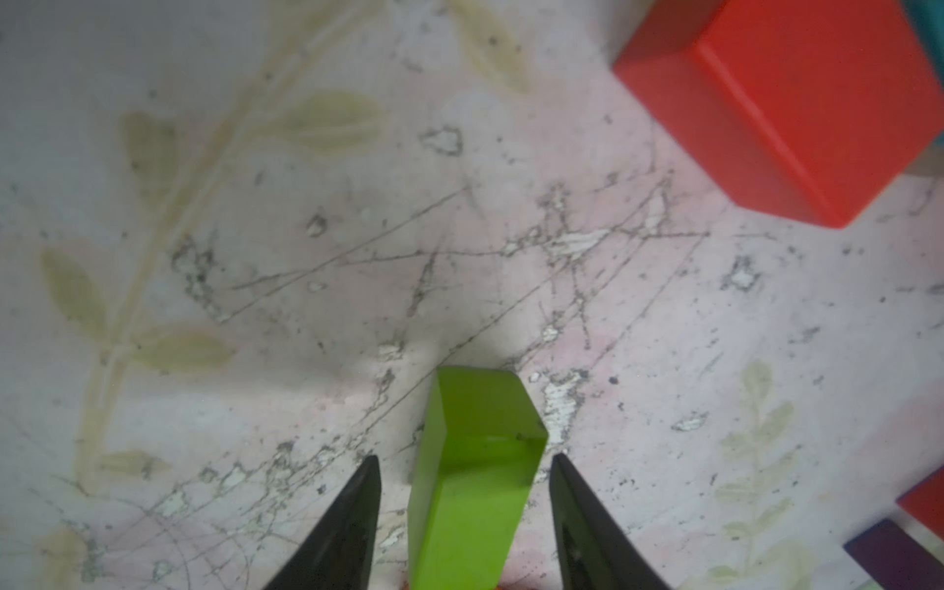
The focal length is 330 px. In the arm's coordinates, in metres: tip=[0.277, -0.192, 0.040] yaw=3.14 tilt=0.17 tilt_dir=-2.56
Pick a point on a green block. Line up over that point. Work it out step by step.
Green block: at (483, 441)
Where the gripper would land: (466, 475)
Gap right in the image ≈ 0.004 m
Gap up in the image ≈ 0.014 m
Image right, in the arm's axes = (cos(yaw), sin(yaw)) = (cos(3.14), sin(3.14)) = (-1.000, 0.002)
Image up, in the arm's axes = (-sin(yaw), cos(yaw)) = (-0.002, -1.000)
Move = gap right · image right + gap up · image up = 0.004 · (-1.000, 0.002) + 0.014 · (-0.002, -1.000) = (-0.004, -0.014) m
Goal = tip + move = (0.277, -0.192) + (-0.004, -0.014) = (0.273, -0.206) m
Distance to move = √((-0.004)² + (-0.014)²) = 0.015 m
Lined up to begin with (within 0.02 m)? 0.015 < 0.02, so yes
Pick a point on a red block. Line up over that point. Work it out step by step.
Red block: at (794, 93)
Where the gripper would land: (466, 475)
Gap right in the image ≈ 0.064 m
Gap up in the image ≈ 0.091 m
Image right, in the arm's axes = (cos(yaw), sin(yaw)) = (cos(3.14), sin(3.14)) = (-1.000, 0.002)
Image up, in the arm's axes = (-sin(yaw), cos(yaw)) = (-0.002, -1.000)
Move = gap right · image right + gap up · image up = 0.064 · (-1.000, 0.002) + 0.091 · (-0.002, -1.000) = (-0.064, -0.091) m
Goal = tip + move = (0.277, -0.192) + (-0.064, -0.091) = (0.213, -0.283) m
Distance to move = √((-0.064)² + (-0.091)²) = 0.111 m
Lined up to begin with (within 0.02 m)? 0.111 ≥ 0.02, so no
